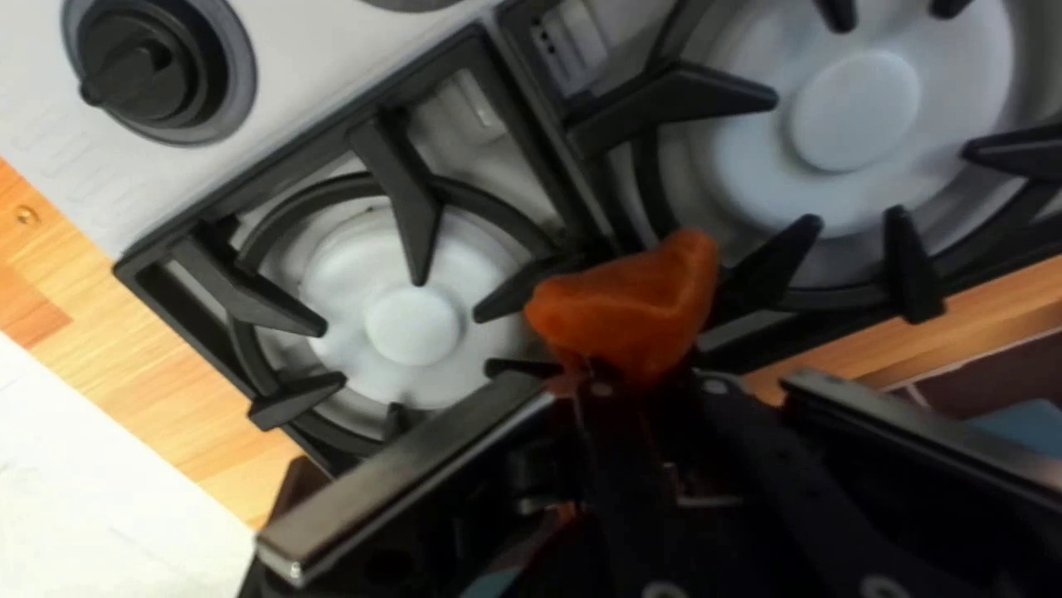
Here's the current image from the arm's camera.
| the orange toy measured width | 3.9 centimeters. |
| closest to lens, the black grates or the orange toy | The orange toy. |
